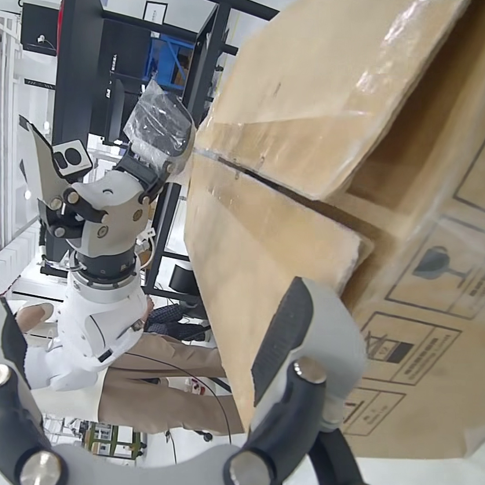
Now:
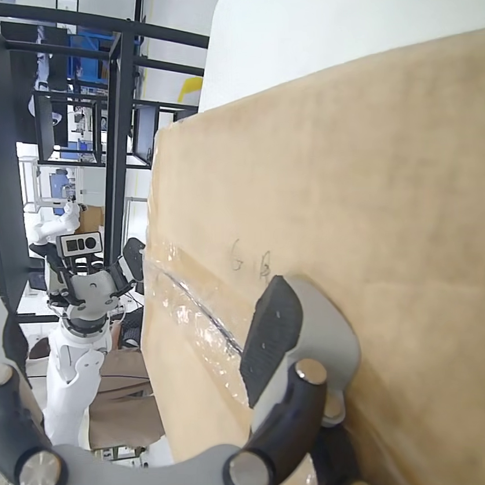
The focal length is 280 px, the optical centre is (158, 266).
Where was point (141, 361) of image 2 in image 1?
[165, 348]
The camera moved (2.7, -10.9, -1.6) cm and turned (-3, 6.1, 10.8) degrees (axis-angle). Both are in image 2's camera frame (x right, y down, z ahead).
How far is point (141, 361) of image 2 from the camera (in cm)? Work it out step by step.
Match in image 1: (165, 348)
Lens distortion: small
With the camera's turn undone = (165, 348) rotated by (3, -6.1, -10.8) degrees = (149, 332)
Shift in y = 332 - 361 = -29 px
Pixels from centre = 332 - 266 = 66 px
Depth = (focal length × move down - pixels from centre × move ahead) / shift = (280 × (-10.9) - 66 × (-1.6)) / (-29) = (-3052 - (-105.6)) / (-29) = -2946.4 / (-29) = 101.6 cm
